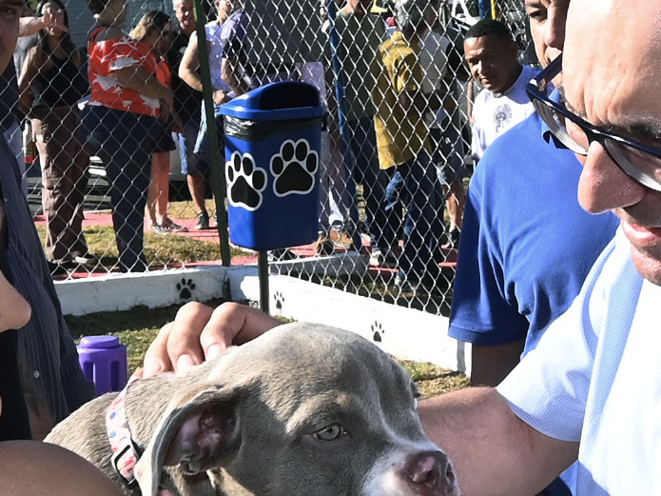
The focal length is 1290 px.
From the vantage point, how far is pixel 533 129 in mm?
3865

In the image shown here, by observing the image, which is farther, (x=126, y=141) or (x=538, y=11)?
(x=126, y=141)

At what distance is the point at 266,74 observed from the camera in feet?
41.2

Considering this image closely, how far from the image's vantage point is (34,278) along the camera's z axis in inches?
146

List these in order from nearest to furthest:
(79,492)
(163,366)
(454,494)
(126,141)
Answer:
(79,492) → (454,494) → (163,366) → (126,141)

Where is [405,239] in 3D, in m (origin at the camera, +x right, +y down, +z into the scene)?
(0.64, -0.07, 11.02)

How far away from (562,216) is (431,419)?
3.08ft

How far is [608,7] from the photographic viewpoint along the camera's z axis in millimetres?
2370

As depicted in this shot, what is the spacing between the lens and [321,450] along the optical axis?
2785 mm

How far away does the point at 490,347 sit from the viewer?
4106 millimetres

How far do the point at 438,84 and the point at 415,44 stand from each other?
0.46 meters

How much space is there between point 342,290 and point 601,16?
866 centimetres

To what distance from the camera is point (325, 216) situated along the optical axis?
12.6 metres

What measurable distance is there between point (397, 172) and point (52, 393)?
7.89 metres

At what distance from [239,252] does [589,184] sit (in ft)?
34.0

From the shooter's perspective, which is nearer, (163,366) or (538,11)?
(163,366)

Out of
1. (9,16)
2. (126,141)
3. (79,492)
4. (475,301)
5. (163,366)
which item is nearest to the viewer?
(79,492)

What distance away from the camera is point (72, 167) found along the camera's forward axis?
12.1 m

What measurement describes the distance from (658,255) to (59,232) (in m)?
10.1

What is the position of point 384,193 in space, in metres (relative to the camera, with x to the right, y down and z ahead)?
(0.49, -0.49, 11.71)

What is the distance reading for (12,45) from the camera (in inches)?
199

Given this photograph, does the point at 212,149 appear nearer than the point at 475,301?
No

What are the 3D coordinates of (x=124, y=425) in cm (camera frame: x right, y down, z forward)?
(-46, 39, 285)
